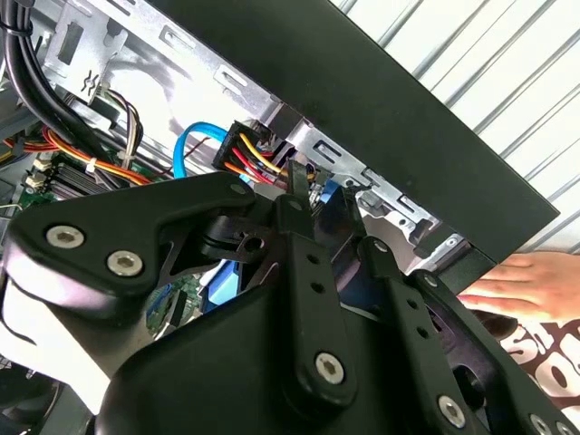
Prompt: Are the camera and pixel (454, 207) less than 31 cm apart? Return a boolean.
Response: True

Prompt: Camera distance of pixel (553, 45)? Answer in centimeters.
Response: Depth: 28.7 cm.

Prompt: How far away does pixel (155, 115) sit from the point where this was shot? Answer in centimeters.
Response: 30.8 cm.

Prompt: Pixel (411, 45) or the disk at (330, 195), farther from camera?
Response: That would be pixel (411, 45).

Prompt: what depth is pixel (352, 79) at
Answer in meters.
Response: Approximately 0.129 m.

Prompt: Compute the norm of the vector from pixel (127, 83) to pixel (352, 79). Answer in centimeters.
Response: It's about 23.3 cm.

